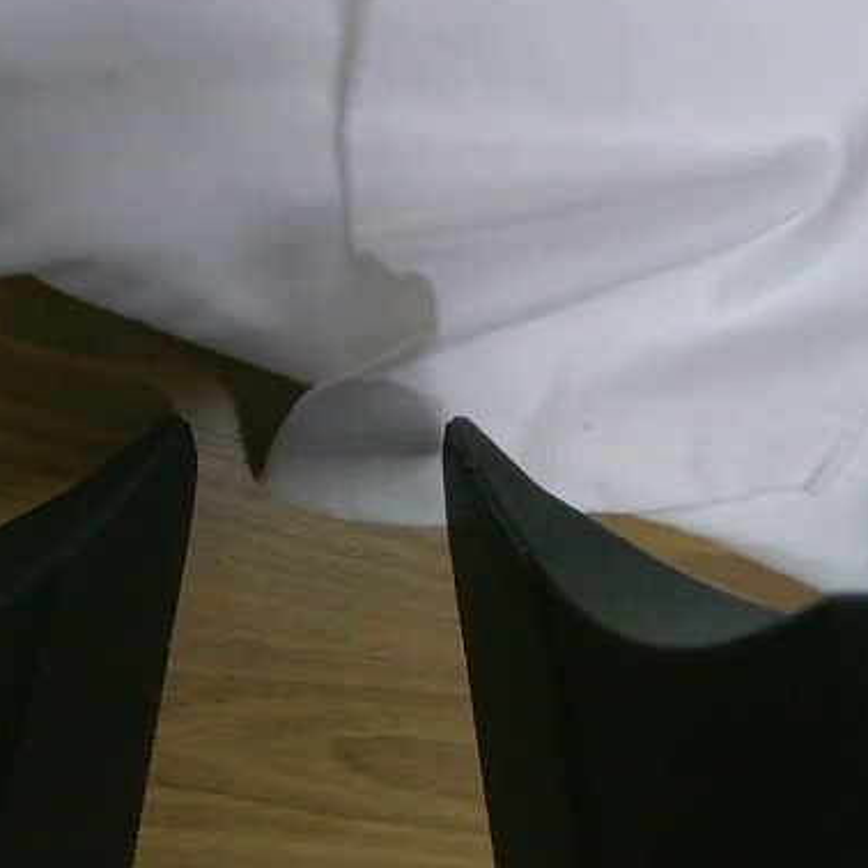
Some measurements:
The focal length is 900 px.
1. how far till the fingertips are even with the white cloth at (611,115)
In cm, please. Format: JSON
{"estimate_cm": 3.6}
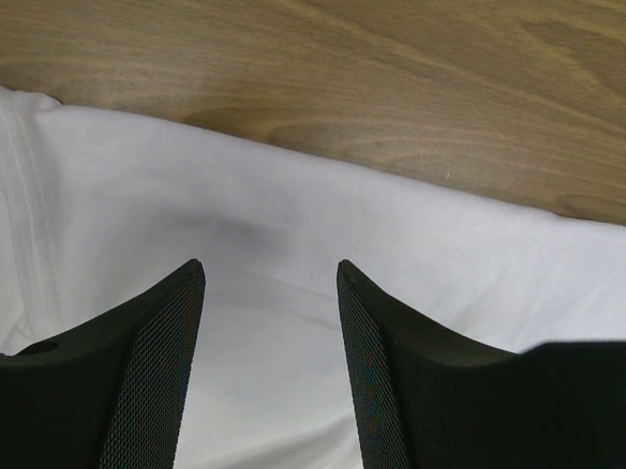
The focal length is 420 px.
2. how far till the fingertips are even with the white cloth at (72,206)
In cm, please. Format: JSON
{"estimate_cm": 3.3}
